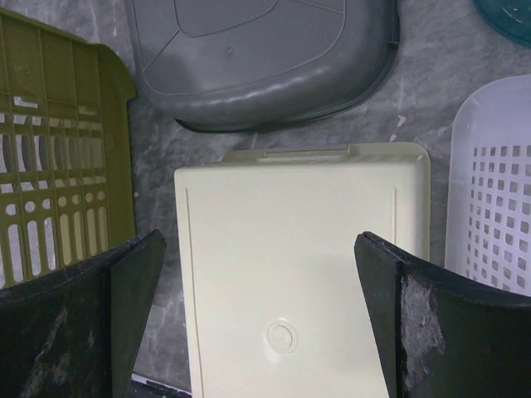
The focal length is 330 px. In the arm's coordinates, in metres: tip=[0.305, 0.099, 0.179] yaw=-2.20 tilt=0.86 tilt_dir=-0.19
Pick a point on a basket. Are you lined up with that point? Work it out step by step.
Basket: at (67, 87)
Spot straight below the gripper: (322, 206)
Error right in the image: about -0.257 m
Error up in the image: about 0.102 m
Image right, in the arm's axes = (cos(yaw), sin(yaw)) = (cos(-2.20), sin(-2.20)) = (-0.589, -0.808)
Image up, in the arm's axes = (-sin(yaw), cos(yaw)) = (0.808, -0.589)
Move = error right * image right + error up * image up = -0.257 * (-0.589, -0.808) + 0.102 * (0.808, -0.589) = (0.234, 0.148) m
Target = tip + move = (0.305, 0.099) + (0.234, 0.148) = (0.539, 0.247) m
Length of the move = sqrt(0.234^2 + 0.148^2) = 0.277 m
Lined up (within 0.02 m)? 0.277 >= 0.02, so no
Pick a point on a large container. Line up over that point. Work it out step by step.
Large container: at (271, 220)
Spot straight below the gripper: (322, 206)
Error right in the image: about -0.039 m
Error up in the image: about -0.012 m
Image right, in the arm's axes = (cos(yaw), sin(yaw)) = (cos(-2.20), sin(-2.20)) = (-0.589, -0.808)
Image up, in the arm's axes = (-sin(yaw), cos(yaw)) = (0.808, -0.589)
Move = error right * image right + error up * image up = -0.039 * (-0.589, -0.808) + (-0.012) * (0.808, -0.589) = (0.013, 0.039) m
Target = tip + move = (0.305, 0.099) + (0.013, 0.039) = (0.318, 0.138) m
Length of the move = sqrt(0.013^2 + 0.039^2) = 0.041 m
Lined up before moving (within 0.02 m)? 0.041 >= 0.02, so no
